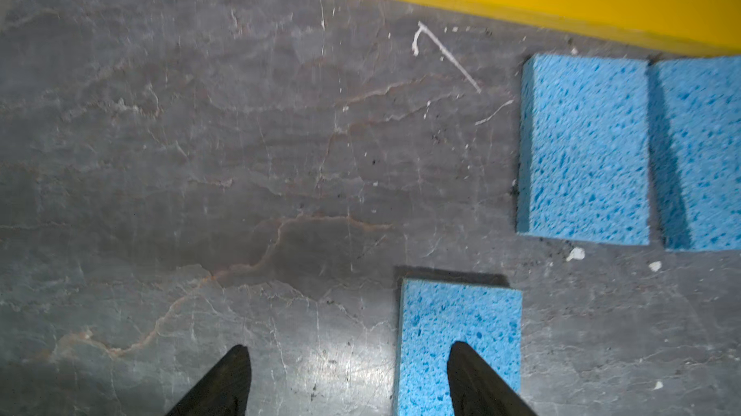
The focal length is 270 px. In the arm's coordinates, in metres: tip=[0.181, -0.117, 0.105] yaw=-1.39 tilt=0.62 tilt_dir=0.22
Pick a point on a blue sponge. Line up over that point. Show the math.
Blue sponge: at (585, 148)
Where the gripper would land: (351, 309)
Offset right in the picture ≈ 0.157 m
Offset up in the picture ≈ 0.099 m
Picture right, in the arm's axes = (cos(yaw), sin(yaw)) = (cos(-1.39), sin(-1.39)) = (0.180, -0.984)
Picture up, in the arm's axes = (-sin(yaw), cos(yaw)) = (0.984, 0.180)
Move = offset right * picture right + offset up * picture up = 0.157 * (0.180, -0.984) + 0.099 * (0.984, 0.180) = (0.126, -0.137) m
Target = tip + move = (0.181, -0.117) + (0.126, -0.137) = (0.307, -0.254) m
Distance to move = sqrt(0.126^2 + (-0.137)^2) = 0.186 m
Already lined up (within 0.02 m)? 0.186 >= 0.02, so no
